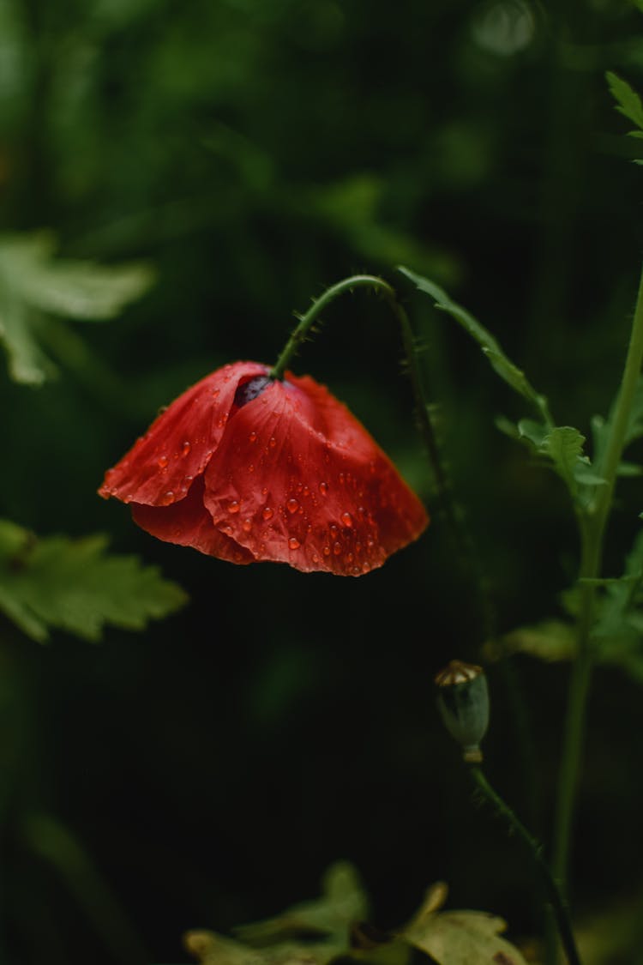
> What's the minimum gripper opening that fits around the poppy seed pod @ <464, 705>? [inches]
Approx. 0.3 inches.
> From the serrated leaf @ <479, 337>, how far is the curved green stem @ <420, 417>? [inches]
Approx. 0.7 inches.
> What's the depth of the serrated leaf @ <479, 337> in this frame? [inches]
Approx. 9.7 inches.
> The length of the poppy seed pod @ <464, 705> is what? [inches]
Approx. 0.7 inches.
